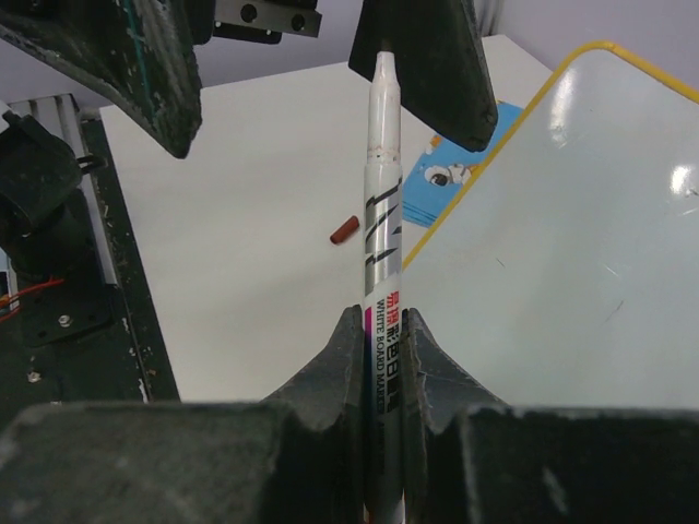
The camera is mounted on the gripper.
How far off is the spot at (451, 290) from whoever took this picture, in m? Around 0.395 m.
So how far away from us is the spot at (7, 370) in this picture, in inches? Around 16.5 in.
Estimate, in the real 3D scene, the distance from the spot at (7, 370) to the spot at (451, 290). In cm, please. Around 38.0 cm.
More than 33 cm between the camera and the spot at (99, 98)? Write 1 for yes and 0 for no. 1
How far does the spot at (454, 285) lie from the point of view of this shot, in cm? Around 39.3 cm.
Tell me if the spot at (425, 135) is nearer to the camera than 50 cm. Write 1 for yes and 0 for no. 0
